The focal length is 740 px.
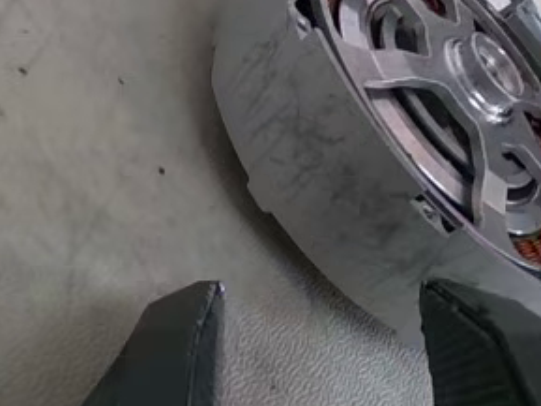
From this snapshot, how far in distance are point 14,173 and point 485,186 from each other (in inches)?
3.24

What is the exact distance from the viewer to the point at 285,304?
0.340 feet

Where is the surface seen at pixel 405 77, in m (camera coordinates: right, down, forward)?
(0.024, -0.022, 0.135)

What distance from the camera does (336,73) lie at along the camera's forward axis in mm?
114

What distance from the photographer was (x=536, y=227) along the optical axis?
0.15m

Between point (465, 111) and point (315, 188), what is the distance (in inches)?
1.68

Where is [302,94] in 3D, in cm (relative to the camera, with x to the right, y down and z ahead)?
(0.5, -1.7, 11.8)

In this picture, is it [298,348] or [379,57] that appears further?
[379,57]

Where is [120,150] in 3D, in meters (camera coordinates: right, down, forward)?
(-0.021, -0.007, 0.105)

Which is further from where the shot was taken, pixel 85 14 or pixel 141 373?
pixel 85 14

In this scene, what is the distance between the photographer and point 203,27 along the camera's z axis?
0.12 metres

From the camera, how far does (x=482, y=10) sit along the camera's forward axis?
0.19 meters

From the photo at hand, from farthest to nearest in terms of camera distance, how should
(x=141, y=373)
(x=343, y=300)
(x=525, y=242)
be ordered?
(x=525, y=242), (x=343, y=300), (x=141, y=373)

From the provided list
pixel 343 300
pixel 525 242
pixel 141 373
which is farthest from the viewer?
pixel 525 242

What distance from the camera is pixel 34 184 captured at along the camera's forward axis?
9.2 cm

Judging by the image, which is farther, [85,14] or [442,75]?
[442,75]

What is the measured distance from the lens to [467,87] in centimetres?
15.2

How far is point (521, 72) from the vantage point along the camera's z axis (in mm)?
173

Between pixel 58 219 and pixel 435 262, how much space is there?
6.0 cm

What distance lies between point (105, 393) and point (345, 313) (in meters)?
0.04

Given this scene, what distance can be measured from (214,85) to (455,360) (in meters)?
0.05

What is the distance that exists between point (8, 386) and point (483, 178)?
0.305 feet

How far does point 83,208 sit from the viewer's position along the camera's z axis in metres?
0.09
